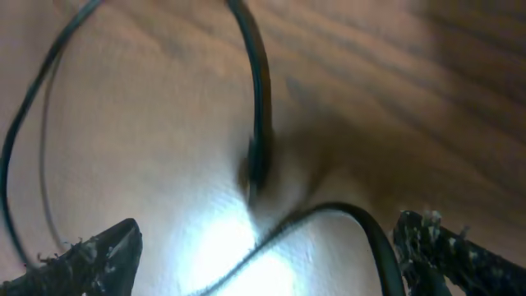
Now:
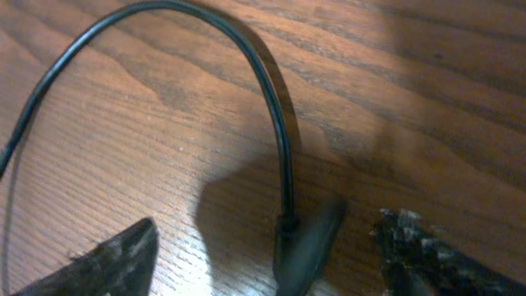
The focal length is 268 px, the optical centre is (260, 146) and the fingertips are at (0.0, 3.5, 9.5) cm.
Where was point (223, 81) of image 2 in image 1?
[213, 39]
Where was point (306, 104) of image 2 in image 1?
[277, 60]
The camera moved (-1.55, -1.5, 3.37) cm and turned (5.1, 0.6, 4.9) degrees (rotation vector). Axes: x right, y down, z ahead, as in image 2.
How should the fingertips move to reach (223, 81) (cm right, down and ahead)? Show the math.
Same point in image 1: (213, 39)
Lens distortion: small
With the camera's turn undone = (213, 39) rotated by (-5.1, -0.6, -4.9) degrees = (204, 70)
Disparity in x = 204 - 223 = -19 px
Pixels from centre = 204 - 260 = -56 px
Depth = (focal length * move right - pixels from centre * move ahead) / disparity = (268 * (-1.55) - (-56) * 3.37) / (-19) = (-415.4 - (-188.72)) / (-19) = -226.68 / (-19) = 11.9 cm
Right of the camera = (x - centre x) * depth / focal length = (223 - 260) * 11.9 / 268 = -1.6 cm
Down from the camera = (y - centre y) * depth / focal length = (81 - 146) * 11.9 / 268 = -2.9 cm
From the fingertips = (right, down, depth) - fingertips = (-1.6, -2.9, 11.9) - (0.0, 3.5, 9.5) = (-1.6, -6.4, 2.4) cm
Between the fingers? no
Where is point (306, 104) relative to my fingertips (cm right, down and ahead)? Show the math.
Same point in image 1: (277, 60)
Lens distortion: small
With the camera's turn undone = (277, 60) rotated by (-5.1, -0.6, -4.9) degrees = (268, 85)
Disparity in x = 268 - 306 = -38 px
Pixels from centre = 268 - 260 = 8 px
Depth = (focal length * move right - pixels from centre * move ahead) / disparity = (268 * (-1.55) - 8 * 3.37) / (-38) = (-415.4 - 26.96) / (-38) = -442.36 / (-38) = 11.6 cm
Right of the camera = (x - centre x) * depth / focal length = (306 - 260) * 11.6 / 268 = 2.0 cm
Down from the camera = (y - centre y) * depth / focal length = (104 - 146) * 11.6 / 268 = -1.8 cm
From the fingertips = (right, down, depth) - fingertips = (2.0, -1.8, 11.6) - (0.0, 3.5, 9.5) = (2.0, -5.3, 2.1) cm
Between the fingers? no
